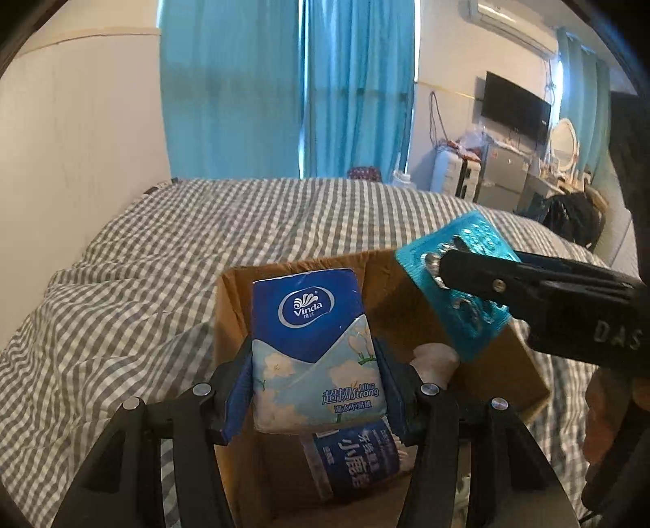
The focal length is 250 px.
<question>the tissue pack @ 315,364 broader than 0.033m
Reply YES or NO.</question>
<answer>YES.</answer>
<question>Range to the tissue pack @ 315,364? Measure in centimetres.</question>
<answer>~8.5cm.</answer>
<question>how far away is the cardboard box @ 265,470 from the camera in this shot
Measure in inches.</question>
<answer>~6.3in.</answer>
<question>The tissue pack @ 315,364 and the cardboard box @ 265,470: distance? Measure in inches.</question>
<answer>~6.1in.</answer>
